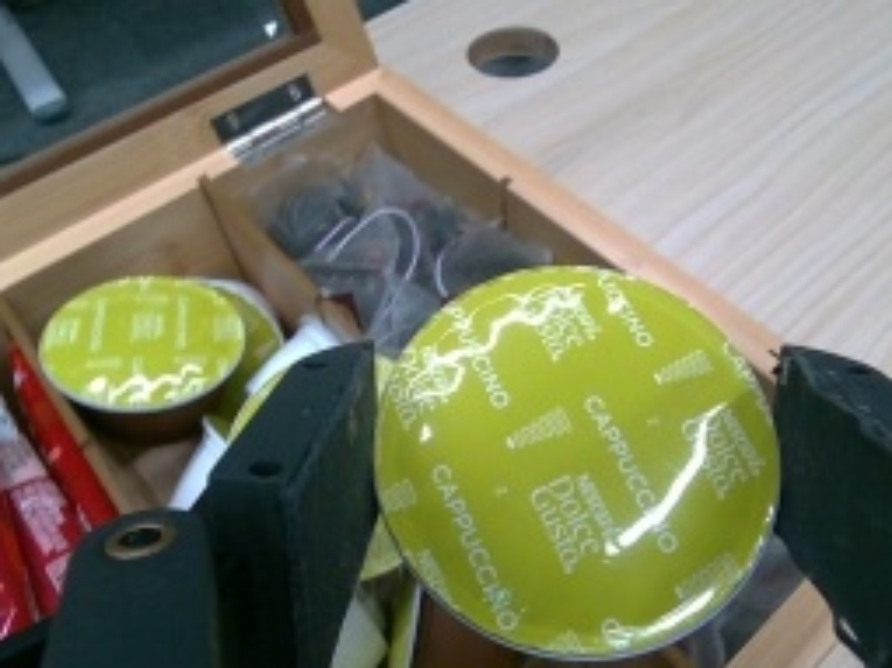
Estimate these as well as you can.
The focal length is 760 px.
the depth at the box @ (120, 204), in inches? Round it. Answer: 10in.
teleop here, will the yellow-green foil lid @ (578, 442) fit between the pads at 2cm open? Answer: No.
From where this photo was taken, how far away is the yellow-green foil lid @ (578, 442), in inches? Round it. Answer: 3in.
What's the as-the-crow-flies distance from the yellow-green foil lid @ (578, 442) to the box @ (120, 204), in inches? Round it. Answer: 8in.
